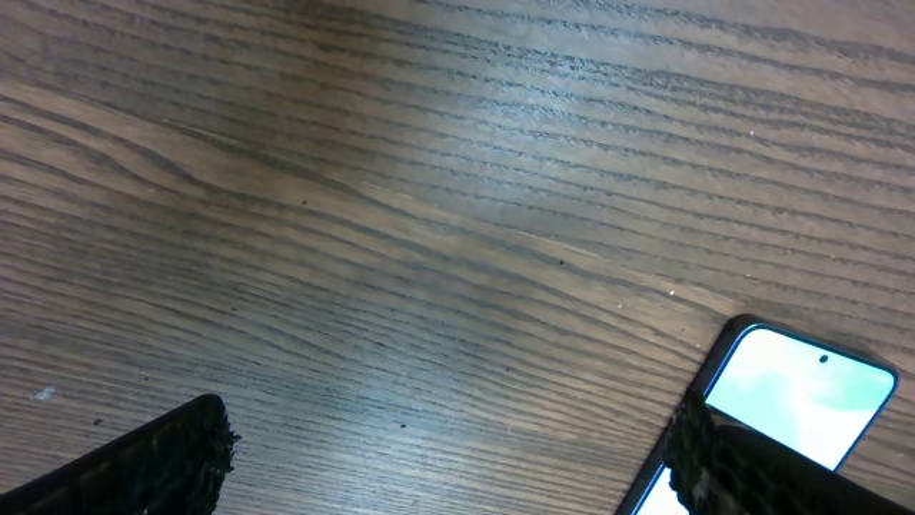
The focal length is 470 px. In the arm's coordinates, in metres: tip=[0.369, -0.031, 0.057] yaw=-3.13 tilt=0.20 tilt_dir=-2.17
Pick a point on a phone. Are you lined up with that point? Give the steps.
Phone: at (808, 392)
Spot straight below the gripper: (433, 303)
Error right in the picture ≈ 0.144 m
Error up in the picture ≈ -0.040 m
Picture right, in the arm's axes = (cos(yaw), sin(yaw)) = (cos(-3.13), sin(-3.13)) = (-1.000, -0.012)
Picture up, in the arm's axes = (-sin(yaw), cos(yaw)) = (0.012, -1.000)
Move = error right × picture right + error up × picture up = 0.144 × (-1.000, -0.012) + (-0.040) × (0.012, -1.000) = (-0.144, 0.038) m
Target = tip + move = (0.369, -0.031) + (-0.144, 0.038) = (0.225, 0.007) m
Length of the move = √((-0.144)² + 0.038²) = 0.149 m
Lined up (within 0.02 m)? 0.149 ≥ 0.02, so no
